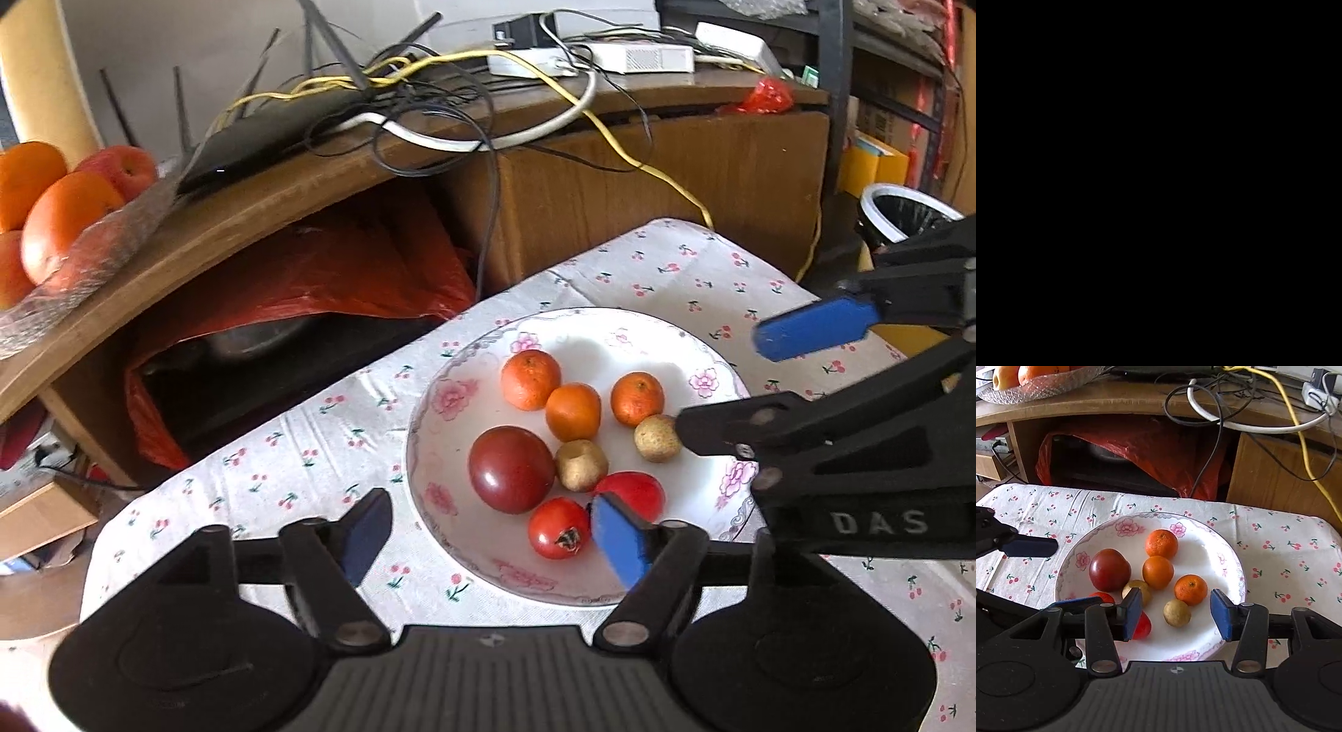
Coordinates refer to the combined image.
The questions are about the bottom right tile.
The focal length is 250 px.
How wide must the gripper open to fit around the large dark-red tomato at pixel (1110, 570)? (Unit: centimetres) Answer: It measures about 4.0 centimetres.
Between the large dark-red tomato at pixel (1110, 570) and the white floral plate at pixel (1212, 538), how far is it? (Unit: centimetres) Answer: They're about 10.8 centimetres apart.
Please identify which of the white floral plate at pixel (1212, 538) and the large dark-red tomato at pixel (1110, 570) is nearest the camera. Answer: The nearer one is the large dark-red tomato.
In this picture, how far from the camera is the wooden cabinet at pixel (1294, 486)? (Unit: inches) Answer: 11.8 inches from the camera.
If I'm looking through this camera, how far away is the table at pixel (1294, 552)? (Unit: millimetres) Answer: Its depth is about 276 millimetres.
